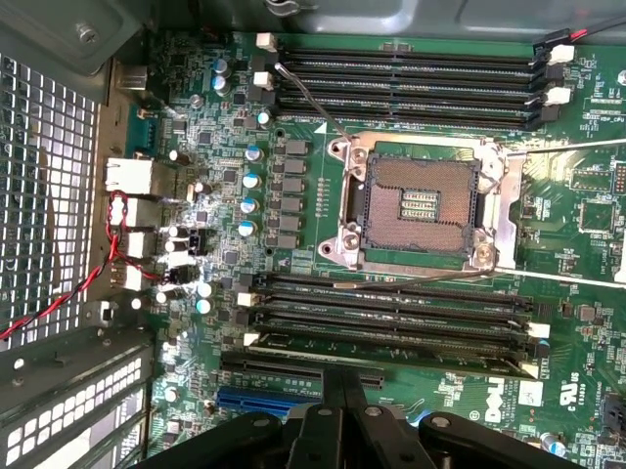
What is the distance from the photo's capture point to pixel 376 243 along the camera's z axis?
21.0 cm

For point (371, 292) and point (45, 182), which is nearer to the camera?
point (45, 182)

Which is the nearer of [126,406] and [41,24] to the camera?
[41,24]

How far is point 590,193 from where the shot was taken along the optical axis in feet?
0.66

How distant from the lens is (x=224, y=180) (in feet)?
0.72

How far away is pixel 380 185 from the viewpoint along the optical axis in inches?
8.25

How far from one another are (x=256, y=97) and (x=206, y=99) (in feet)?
0.10

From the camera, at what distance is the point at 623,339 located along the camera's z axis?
20.0 centimetres

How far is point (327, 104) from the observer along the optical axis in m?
0.21

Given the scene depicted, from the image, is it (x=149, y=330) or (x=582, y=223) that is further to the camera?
(x=149, y=330)

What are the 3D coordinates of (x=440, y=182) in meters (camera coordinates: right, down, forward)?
(0.069, -0.031, 0.207)

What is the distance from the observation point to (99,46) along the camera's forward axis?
165mm

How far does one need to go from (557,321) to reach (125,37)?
256mm

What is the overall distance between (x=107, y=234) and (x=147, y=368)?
81 mm

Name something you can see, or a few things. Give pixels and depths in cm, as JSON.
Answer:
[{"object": "ram", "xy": [391, 350], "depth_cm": 19.9}, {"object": "open processor socket", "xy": [421, 200], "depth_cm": 21.0}]

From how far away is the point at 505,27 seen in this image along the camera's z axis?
0.20m

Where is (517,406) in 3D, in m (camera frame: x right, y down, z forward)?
(0.111, 0.091, 0.206)

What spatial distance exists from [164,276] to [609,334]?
0.24 metres
